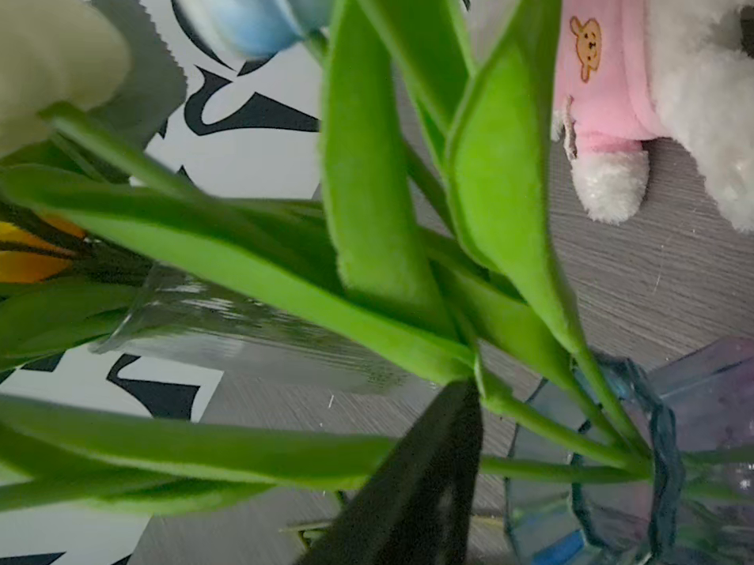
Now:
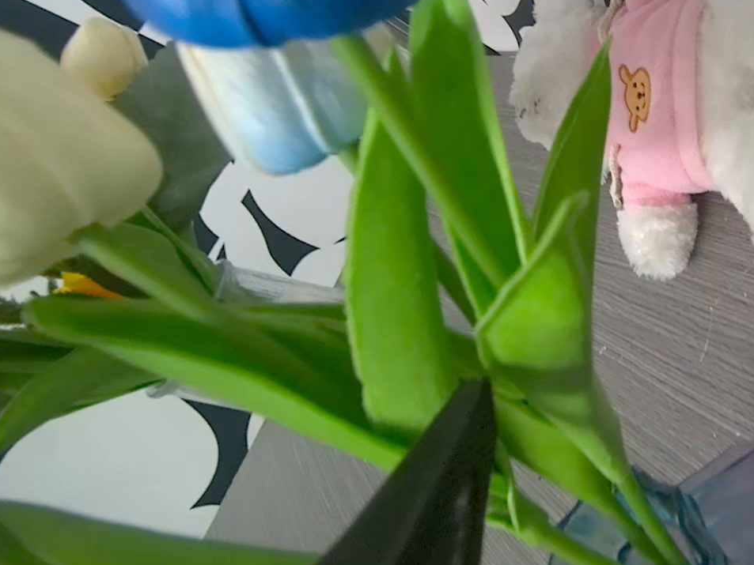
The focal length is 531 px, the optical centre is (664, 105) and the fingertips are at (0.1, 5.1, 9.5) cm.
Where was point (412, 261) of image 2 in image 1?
[381, 135]
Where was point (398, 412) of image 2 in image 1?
[370, 279]
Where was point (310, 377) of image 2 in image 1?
[285, 253]
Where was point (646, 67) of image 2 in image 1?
[596, 18]
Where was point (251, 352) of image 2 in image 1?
[229, 226]
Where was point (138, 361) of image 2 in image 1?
[118, 228]
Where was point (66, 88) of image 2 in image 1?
out of view
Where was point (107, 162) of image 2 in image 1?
[80, 37]
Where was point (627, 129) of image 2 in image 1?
[580, 79]
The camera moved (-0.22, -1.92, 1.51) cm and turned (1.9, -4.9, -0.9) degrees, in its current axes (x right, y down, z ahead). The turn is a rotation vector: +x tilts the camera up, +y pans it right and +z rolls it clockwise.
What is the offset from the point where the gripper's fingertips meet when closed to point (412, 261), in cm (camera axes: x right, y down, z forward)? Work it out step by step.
Same point in image 1: (381, 135)
Lens distortion: small
With the camera's turn undone = (381, 135) rotated by (-1.9, 4.9, 0.9) degrees = (436, 147)
Disparity in y = 147 - 261 = -114 px
Pixels from centre = 147 - 105 = 42 px
Depth = (focal length * move down - pixels from centre * move ahead) / disparity = (531 * (-1.92) - 42 * 1.51) / (-114) = (-1019.52 - 63.42) / (-114) = -1082.94 / (-114) = 9.5 cm
Right of the camera: about -4.5 cm
Down from the camera: about 2.6 cm
From the fingertips = (right, down, depth) - fingertips = (-4.5, 2.6, 9.5) - (0.1, 5.1, 9.5) = (-4.6, -2.5, 0.0) cm
Between the fingers? no
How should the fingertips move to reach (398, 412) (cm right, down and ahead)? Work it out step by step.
Same point in image 1: (370, 279)
Lens distortion: small
With the camera's turn undone = (370, 279) rotated by (-1.9, 4.9, 0.9) degrees = (421, 287)
Disparity in y = 287 - 412 = -125 px
Pixels from centre = 287 - 105 = 182 px
Depth = (focal length * move down - pixels from centre * move ahead) / disparity = (531 * (-1.92) - 182 * 1.51) / (-125) = (-1019.52 - 274.82) / (-125) = -1294.34 / (-125) = 10.4 cm
Right of the camera: about -5.2 cm
Down from the camera: about 5.6 cm
From the fingertips = (right, down, depth) - fingertips = (-5.2, 5.6, 10.4) - (0.1, 5.1, 9.5) = (-5.3, 0.5, 0.9) cm
Between the fingers? no
